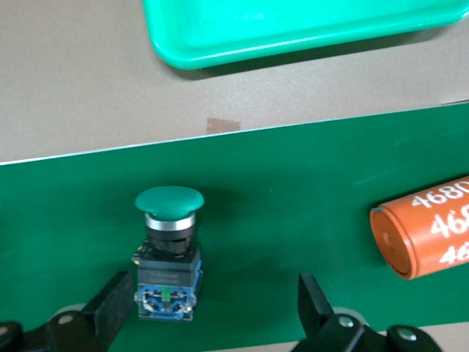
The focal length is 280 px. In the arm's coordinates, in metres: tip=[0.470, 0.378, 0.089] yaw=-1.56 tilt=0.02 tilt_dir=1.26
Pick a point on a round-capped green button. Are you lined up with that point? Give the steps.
Round-capped green button: at (168, 253)
Going straight down, the gripper lands at: (220, 263)
Offset right in the image ~ -0.028 m
Offset up in the image ~ 0.016 m
Image right, in the arm's axes = (cos(yaw), sin(yaw)) = (cos(-1.56), sin(-1.56)) = (0.011, -1.000)
Image up, in the arm's axes = (-sin(yaw), cos(yaw)) = (1.000, 0.011)
Move = offset right * image right + offset up * image up = -0.028 * (0.011, -1.000) + 0.016 * (1.000, 0.011) = (0.016, 0.028) m
Goal = tip + move = (0.470, 0.378) + (0.016, 0.028) = (0.486, 0.406) m
Length of the move = sqrt(0.016**2 + 0.028**2) = 0.032 m
Lined up (within 0.02 m)? 0.032 >= 0.02, so no
